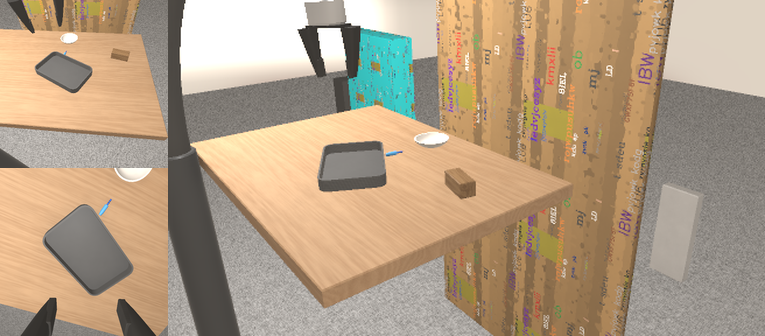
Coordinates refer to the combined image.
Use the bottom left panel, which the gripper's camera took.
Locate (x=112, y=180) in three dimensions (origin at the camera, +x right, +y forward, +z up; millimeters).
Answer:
(56, 291, 141)

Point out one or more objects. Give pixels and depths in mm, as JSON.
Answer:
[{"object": "tray", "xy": [88, 250], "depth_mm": 339}, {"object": "plug", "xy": [104, 208], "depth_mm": 302}]

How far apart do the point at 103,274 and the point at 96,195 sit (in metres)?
0.184

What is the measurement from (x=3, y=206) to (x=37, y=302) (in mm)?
245

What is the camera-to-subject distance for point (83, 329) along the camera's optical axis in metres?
1.549

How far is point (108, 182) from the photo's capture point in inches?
11.48

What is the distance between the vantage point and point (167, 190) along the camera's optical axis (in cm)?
30.8

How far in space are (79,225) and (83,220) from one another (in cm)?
1.4

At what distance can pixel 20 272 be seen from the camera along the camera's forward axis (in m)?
0.347

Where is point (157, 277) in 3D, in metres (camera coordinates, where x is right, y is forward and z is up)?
(0.191, 0.389, -0.066)

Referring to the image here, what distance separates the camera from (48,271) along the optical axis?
35.3cm

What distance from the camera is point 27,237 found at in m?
0.318

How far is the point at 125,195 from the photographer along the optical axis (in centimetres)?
30.4

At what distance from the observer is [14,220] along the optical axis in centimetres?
30.2

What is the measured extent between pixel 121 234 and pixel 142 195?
89 mm
